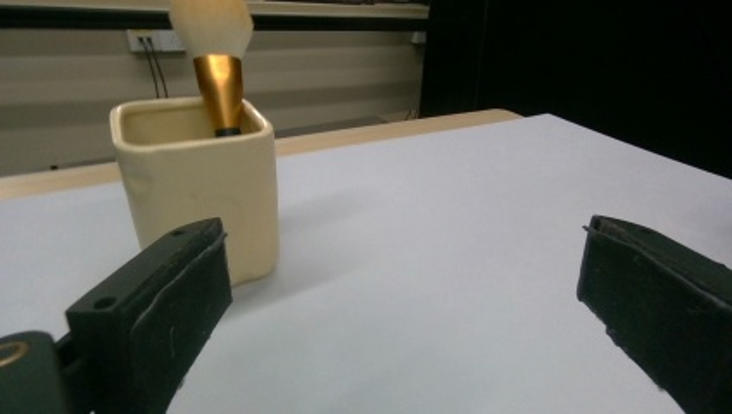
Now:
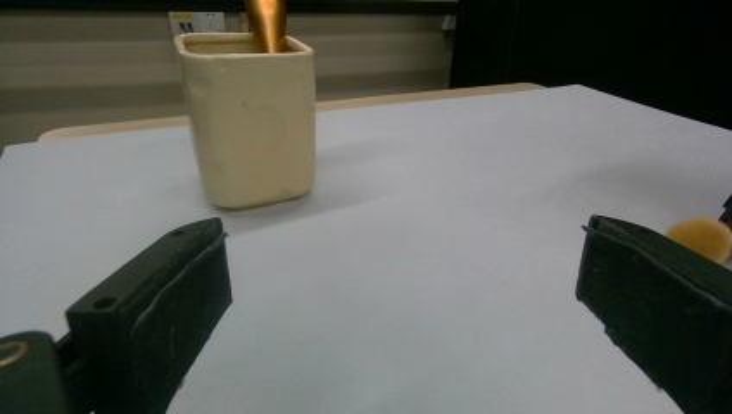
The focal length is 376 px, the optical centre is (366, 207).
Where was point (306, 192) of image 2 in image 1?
[269, 271]
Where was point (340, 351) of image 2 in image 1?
out of view
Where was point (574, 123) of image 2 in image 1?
[547, 162]
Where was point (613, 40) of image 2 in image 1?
[577, 60]
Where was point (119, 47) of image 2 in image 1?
[71, 63]
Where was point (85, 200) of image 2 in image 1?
[8, 294]
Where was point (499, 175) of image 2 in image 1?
[476, 233]
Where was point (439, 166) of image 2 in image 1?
[413, 225]
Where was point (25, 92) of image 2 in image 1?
out of view
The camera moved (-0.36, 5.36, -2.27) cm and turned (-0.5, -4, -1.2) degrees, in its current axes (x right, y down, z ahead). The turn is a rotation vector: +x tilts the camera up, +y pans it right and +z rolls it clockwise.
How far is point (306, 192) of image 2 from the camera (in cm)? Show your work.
Same point in image 1: (269, 271)
Lens distortion: small
Corrected for the turn = (269, 271) rotated by (0.5, 4, 1.2) degrees = (295, 265)
Disparity in y = 265 - 192 = 73 px
Pixels from centre = 265 - 207 = 58 px
Depth = (focal length * move down - pixels from centre * move ahead) / disparity = (376 * 5.36 - 58 * (-2.27)) / 73 = (2015.36 - (-131.66)) / 73 = 2147.02 / 73 = 29.4 cm
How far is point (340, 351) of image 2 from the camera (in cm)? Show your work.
Same point in image 1: out of view, so can't triangulate
Depth ≈ 18.3 cm
